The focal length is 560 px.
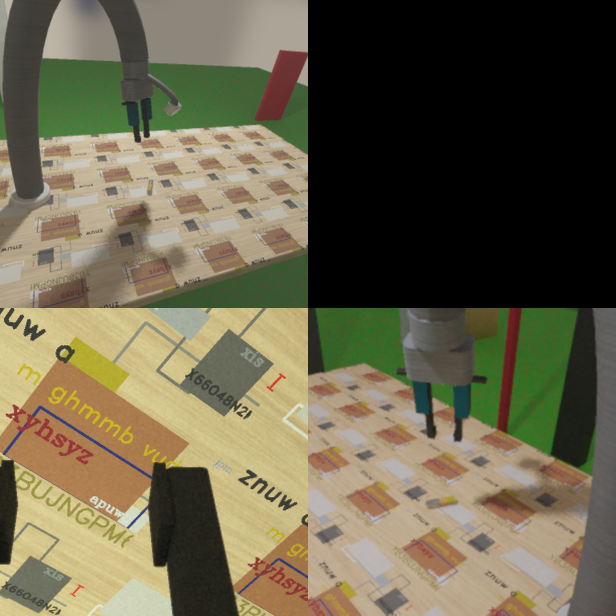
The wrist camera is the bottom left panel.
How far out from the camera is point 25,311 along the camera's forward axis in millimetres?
249

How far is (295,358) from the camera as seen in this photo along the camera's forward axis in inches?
10.91

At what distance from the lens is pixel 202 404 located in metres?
0.28

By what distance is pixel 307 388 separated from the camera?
0.29m

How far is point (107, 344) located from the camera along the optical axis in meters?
0.26

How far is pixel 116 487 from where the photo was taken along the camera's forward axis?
1.000ft

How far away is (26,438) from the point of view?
283 millimetres

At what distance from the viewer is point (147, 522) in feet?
1.05
